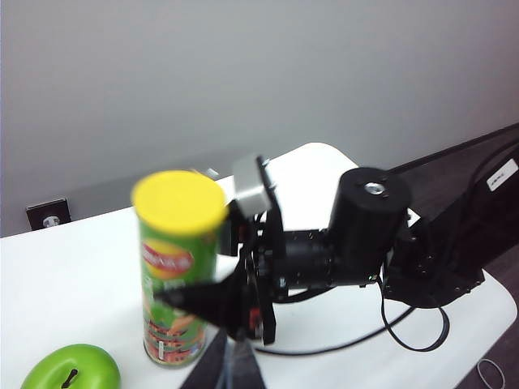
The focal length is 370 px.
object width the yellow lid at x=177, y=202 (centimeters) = 7.0
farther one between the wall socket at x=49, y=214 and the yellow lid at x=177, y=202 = wall socket
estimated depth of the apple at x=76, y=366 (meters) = 0.317
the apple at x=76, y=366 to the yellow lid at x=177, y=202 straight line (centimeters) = 17.2
